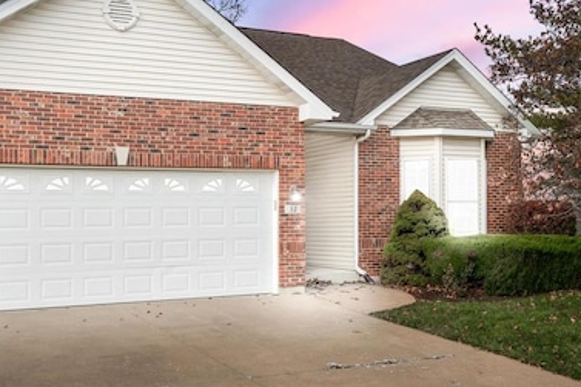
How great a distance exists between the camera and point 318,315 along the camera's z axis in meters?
10.7

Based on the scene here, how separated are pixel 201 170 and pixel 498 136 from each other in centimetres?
800

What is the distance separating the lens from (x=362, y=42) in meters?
22.8

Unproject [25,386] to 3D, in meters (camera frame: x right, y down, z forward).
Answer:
(-2.67, 1.94, 6.52)

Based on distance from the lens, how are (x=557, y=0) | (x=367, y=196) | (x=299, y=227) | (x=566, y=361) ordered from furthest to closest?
1. (x=367, y=196)
2. (x=299, y=227)
3. (x=557, y=0)
4. (x=566, y=361)

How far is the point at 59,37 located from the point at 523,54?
7641 mm

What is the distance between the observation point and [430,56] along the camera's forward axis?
1589 cm

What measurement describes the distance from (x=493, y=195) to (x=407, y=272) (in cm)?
334

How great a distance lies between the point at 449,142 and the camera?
15.1m

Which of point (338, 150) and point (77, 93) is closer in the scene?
point (77, 93)

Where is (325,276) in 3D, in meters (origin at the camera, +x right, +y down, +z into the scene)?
(0.76, 1.80, 14.33)

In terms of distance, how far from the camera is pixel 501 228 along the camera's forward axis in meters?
16.1

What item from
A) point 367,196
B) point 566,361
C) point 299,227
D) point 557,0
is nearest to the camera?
point 566,361

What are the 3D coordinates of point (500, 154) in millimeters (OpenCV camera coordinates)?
(5047, -941, 16063)

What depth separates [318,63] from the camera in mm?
17964

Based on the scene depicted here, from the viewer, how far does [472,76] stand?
15846 mm

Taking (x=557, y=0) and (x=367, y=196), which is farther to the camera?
(x=367, y=196)

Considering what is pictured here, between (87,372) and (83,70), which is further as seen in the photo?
(83,70)

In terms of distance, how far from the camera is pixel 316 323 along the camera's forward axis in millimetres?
10065

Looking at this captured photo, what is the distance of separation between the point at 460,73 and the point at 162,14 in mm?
7799

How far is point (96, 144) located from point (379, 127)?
677cm

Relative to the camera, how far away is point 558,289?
1343 cm

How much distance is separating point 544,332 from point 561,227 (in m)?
7.51
